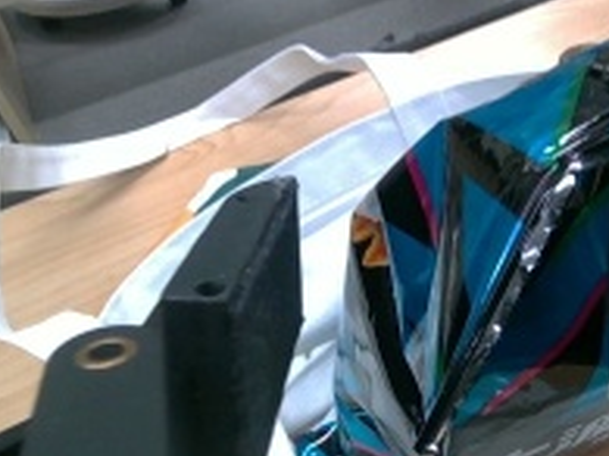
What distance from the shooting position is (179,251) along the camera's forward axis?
283 mm

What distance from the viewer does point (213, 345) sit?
0.245 ft

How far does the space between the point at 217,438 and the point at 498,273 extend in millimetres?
58

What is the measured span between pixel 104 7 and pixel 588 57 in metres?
1.753

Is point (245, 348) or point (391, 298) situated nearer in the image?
point (245, 348)

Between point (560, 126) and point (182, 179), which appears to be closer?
point (560, 126)

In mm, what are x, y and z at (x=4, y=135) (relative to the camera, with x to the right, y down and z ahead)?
(-573, -180, 1379)

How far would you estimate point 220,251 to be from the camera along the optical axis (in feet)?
0.278

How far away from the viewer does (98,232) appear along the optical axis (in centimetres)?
39.8

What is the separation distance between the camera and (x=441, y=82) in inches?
11.55

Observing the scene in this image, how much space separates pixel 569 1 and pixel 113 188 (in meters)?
0.355

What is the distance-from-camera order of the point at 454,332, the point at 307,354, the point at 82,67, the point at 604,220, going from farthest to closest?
the point at 82,67 > the point at 307,354 > the point at 454,332 > the point at 604,220

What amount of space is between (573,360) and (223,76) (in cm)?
150.0

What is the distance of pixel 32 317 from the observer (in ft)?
1.189

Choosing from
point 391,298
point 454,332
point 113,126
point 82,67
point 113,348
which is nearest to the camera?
point 113,348

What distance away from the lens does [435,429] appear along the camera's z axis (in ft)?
0.421

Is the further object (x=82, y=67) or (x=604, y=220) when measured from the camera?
(x=82, y=67)

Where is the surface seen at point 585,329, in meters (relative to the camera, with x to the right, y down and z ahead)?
(0.046, 0.017, 0.107)

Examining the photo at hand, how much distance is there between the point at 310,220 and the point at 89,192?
17.5cm

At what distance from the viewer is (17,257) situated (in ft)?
1.294

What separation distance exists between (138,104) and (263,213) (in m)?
1.496

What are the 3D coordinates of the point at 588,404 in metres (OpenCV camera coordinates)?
(0.055, 0.034, 0.127)

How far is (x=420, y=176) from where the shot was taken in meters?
0.127
